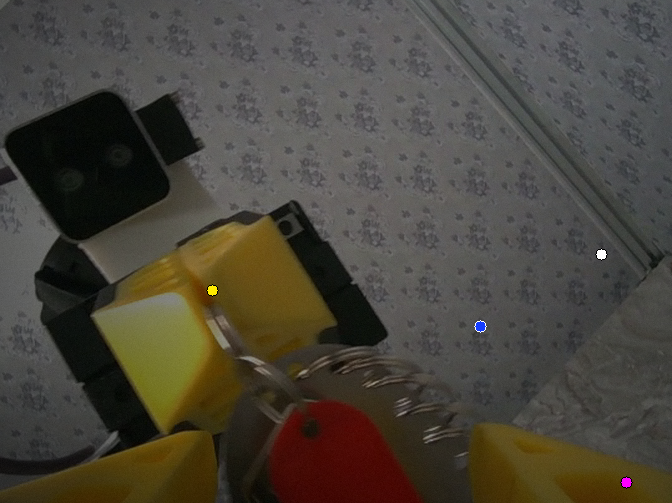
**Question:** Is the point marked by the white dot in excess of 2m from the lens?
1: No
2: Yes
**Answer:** 1

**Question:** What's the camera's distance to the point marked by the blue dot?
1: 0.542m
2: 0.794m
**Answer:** 2

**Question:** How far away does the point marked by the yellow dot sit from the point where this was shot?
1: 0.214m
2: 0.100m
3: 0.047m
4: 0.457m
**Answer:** 2

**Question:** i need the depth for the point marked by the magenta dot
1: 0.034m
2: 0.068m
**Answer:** 2

